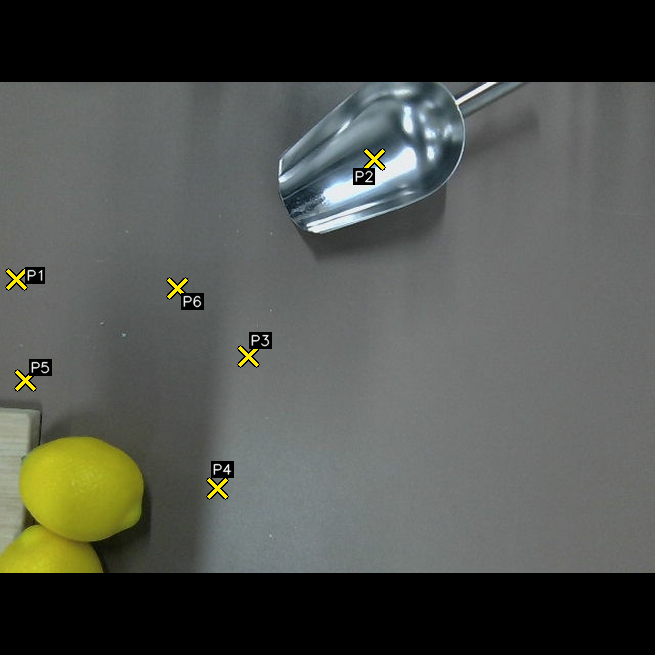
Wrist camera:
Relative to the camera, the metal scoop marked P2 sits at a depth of 0.356 m.
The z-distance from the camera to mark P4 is 0.378 m.
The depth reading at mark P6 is 0.382 m.
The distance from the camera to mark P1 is 0.375 m.
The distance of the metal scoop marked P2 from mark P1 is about 0.296 m.
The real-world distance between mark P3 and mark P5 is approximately 0.176 m.
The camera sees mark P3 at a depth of 0.383 m.
